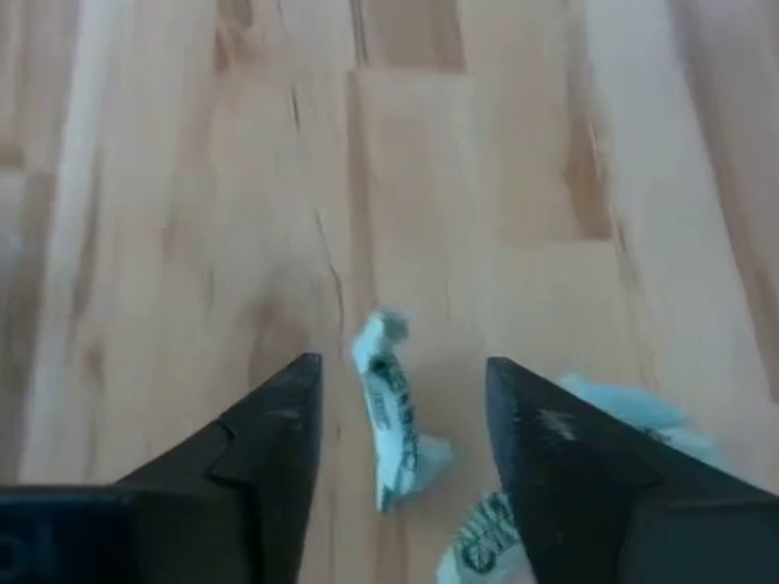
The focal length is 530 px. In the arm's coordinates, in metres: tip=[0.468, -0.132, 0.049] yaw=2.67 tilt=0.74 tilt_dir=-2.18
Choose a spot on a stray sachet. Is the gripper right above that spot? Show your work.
Stray sachet: pixel (413, 453)
Spot straight below the gripper: (392, 406)
Gap right in the picture ≈ 0.007 m
Gap up in the picture ≈ -0.010 m
Picture right, in the arm's axes = (cos(yaw), sin(yaw)) = (cos(2.67), sin(2.67)) = (-0.891, 0.454)
Picture up, in the arm's axes = (-sin(yaw), cos(yaw)) = (-0.454, -0.891)
Move = gap right × picture right + gap up × picture up = 0.007 × (-0.891, 0.454) + (-0.010) × (-0.454, -0.891) = (-0.002, 0.012) m
New position = tip + move = (0.468, -0.132) + (-0.002, 0.012) = (0.466, -0.120) m
Distance to move = √((-0.002)² + 0.012²) = 0.012 m
Lined up (within 0.02 m)? 0.012 < 0.02, so yes
